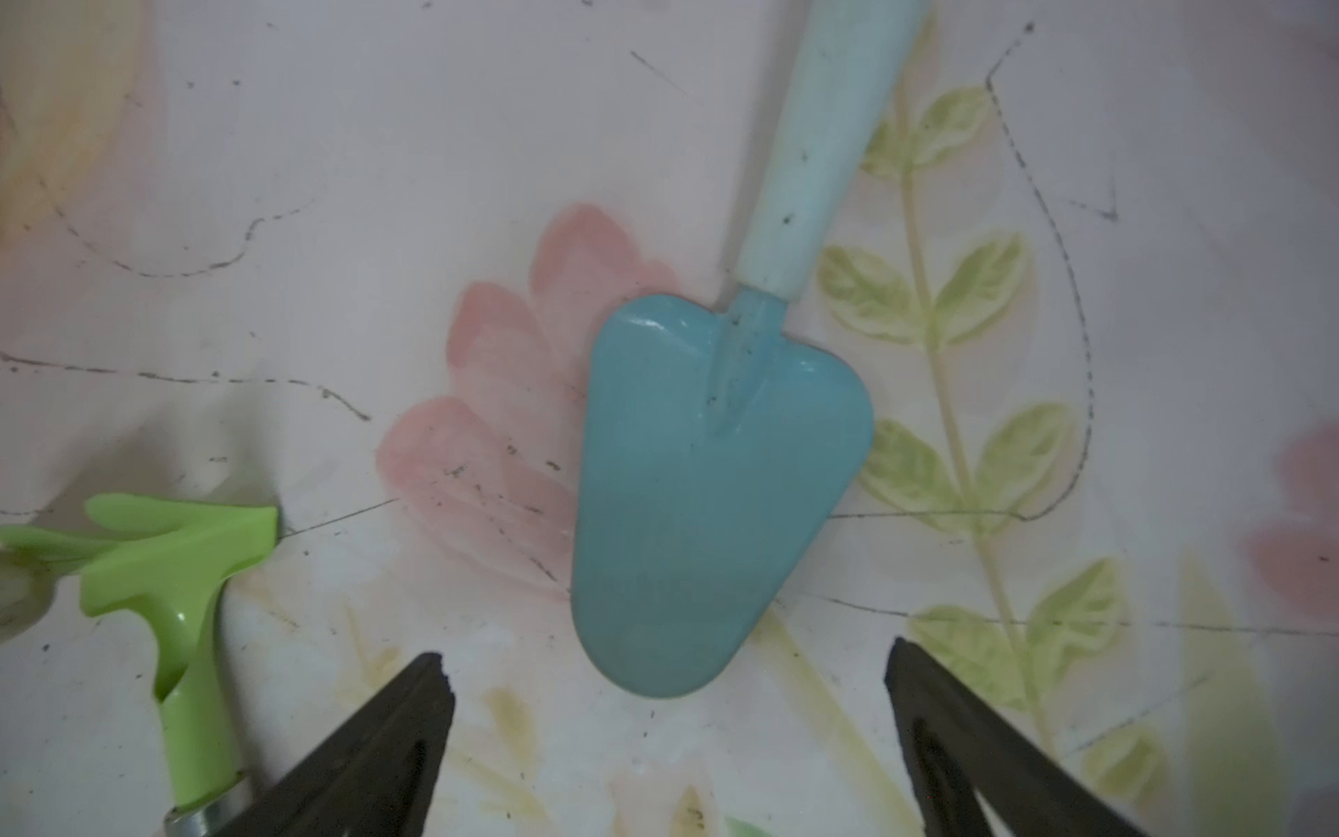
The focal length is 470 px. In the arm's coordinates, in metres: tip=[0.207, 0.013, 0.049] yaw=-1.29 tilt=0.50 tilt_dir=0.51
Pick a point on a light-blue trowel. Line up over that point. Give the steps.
Light-blue trowel: at (718, 508)
Going straight down, the gripper lands at: (677, 624)
Gap right in the picture ≈ 0.010 m
Gap up in the picture ≈ 0.027 m
Picture right, in the arm's axes = (cos(yaw), sin(yaw)) = (cos(-1.29), sin(-1.29)) = (0.277, -0.961)
Picture up, in the arm's axes = (-sin(yaw), cos(yaw)) = (0.961, 0.277)
Move = gap right × picture right + gap up × picture up = 0.010 × (0.277, -0.961) + 0.027 × (0.961, 0.277) = (0.029, -0.002) m
Target = tip + move = (0.207, 0.013) + (0.029, -0.002) = (0.236, 0.011) m
Distance to move = √(0.029² + (-0.002)²) = 0.029 m
Lined up already (within 0.02 m)? 0.029 ≥ 0.02, so no
